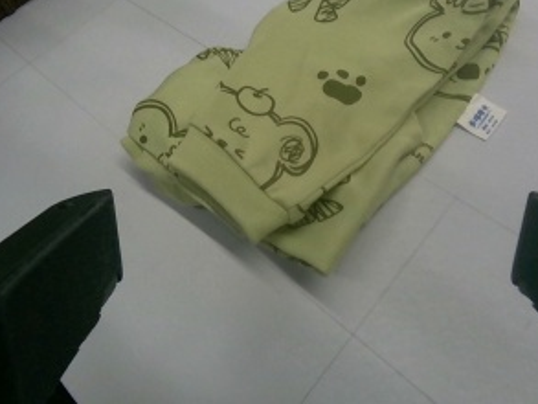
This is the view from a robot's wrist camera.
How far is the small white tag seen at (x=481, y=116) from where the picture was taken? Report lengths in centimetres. 23.5 cm
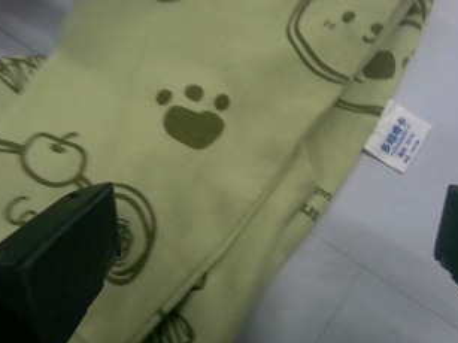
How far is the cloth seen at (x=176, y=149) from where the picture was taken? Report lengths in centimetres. 11.8 cm
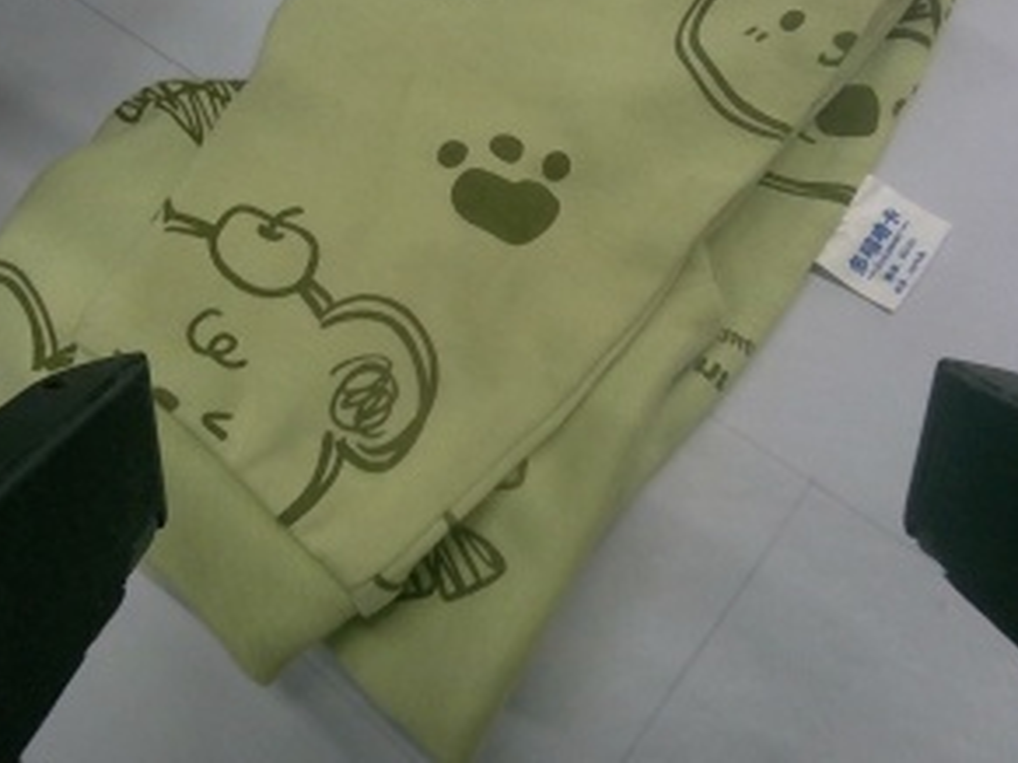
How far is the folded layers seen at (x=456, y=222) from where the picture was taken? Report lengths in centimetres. 15.6 cm
